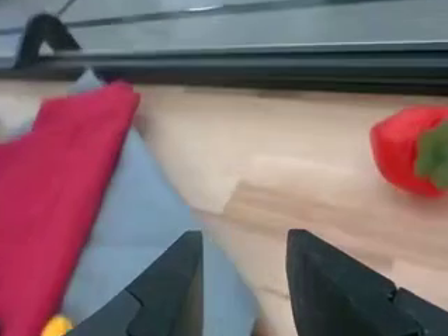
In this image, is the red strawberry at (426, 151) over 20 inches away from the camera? No
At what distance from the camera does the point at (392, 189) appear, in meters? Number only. 0.215
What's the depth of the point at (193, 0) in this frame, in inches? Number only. 96.0
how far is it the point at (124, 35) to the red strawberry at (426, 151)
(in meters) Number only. 2.502
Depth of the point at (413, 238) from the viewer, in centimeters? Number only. 19.6
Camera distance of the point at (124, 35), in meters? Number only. 2.494
